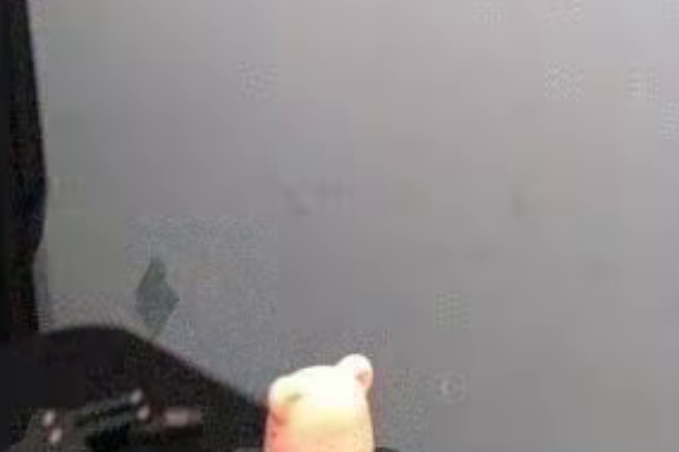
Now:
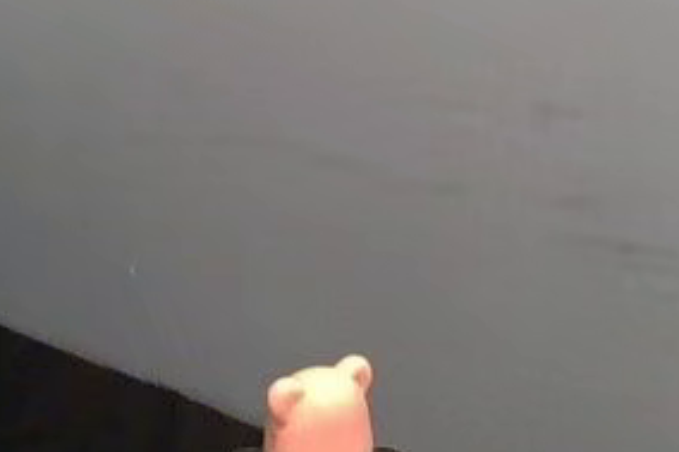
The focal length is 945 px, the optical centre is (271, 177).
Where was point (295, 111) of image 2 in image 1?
[657, 245]
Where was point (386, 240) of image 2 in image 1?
out of view
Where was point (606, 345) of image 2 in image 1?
out of view
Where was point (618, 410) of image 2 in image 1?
out of view
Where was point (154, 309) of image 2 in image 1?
[467, 433]
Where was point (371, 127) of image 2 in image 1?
out of view
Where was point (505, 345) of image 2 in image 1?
out of view
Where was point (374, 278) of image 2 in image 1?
out of view
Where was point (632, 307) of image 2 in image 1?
out of view
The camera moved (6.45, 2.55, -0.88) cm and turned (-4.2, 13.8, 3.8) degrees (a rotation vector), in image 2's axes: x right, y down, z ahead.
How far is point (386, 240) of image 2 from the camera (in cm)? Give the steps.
Match in image 1: out of view, so can't triangulate
Depth ≈ 50.4 cm
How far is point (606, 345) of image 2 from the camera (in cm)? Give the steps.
Match in image 1: out of view, so can't triangulate
Depth ≈ 44.4 cm
